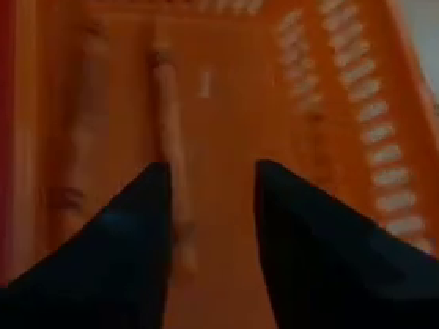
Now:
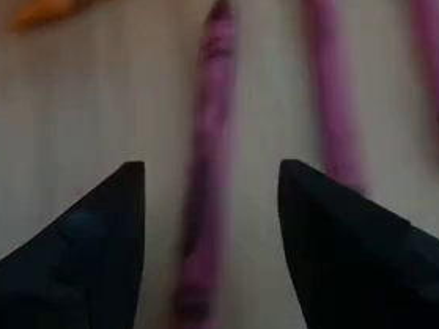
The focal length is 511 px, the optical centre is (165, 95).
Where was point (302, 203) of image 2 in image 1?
on the gripper
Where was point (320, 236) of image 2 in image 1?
on the gripper
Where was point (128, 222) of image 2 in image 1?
on the gripper
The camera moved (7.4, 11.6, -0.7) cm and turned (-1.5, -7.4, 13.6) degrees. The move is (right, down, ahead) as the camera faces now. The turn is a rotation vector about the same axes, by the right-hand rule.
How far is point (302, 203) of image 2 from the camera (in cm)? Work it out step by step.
In image 1: it moves with the camera, so can't triangulate
Depth ≈ 8.9 cm
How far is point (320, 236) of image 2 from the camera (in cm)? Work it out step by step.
In image 1: it moves with the camera, so can't triangulate
Depth ≈ 8.2 cm
